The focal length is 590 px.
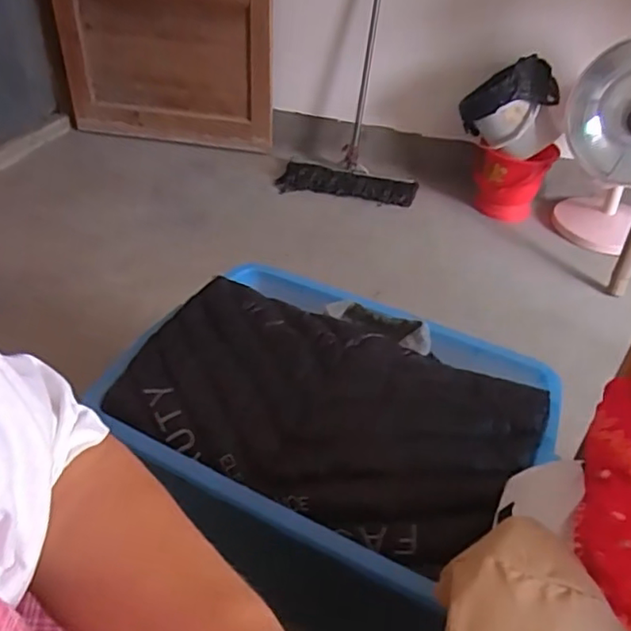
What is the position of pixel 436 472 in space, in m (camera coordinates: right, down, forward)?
(0.154, 0.201, 0.751)

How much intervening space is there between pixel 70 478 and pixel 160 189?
1771mm

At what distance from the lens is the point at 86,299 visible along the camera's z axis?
1.56 meters

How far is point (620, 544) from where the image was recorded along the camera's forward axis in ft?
1.54

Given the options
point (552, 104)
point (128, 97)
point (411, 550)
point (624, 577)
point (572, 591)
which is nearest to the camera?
point (572, 591)

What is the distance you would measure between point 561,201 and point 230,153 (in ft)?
4.09

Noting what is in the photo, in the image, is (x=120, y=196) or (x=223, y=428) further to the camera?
(x=120, y=196)

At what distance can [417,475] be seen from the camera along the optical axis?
746 mm

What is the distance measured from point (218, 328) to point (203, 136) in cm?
160.2

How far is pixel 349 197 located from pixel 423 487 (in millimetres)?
1488

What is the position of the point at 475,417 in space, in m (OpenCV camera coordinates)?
(0.220, 0.140, 0.812)

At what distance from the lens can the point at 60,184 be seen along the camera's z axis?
78.81 inches

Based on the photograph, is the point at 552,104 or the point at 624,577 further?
the point at 552,104

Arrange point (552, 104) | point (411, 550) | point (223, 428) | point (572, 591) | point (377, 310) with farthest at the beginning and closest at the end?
point (552, 104) > point (377, 310) > point (223, 428) > point (411, 550) > point (572, 591)

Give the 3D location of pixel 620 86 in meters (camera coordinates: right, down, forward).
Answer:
(0.868, -0.651, 1.677)

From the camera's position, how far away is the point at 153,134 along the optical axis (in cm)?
227.5

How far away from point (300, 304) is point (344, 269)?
0.97 m

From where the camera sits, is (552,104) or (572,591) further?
(552,104)

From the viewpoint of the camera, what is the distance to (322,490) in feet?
2.38

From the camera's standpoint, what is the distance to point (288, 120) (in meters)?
2.32

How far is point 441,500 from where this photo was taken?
727 mm

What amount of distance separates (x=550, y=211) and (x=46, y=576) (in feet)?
7.01

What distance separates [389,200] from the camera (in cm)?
207.6
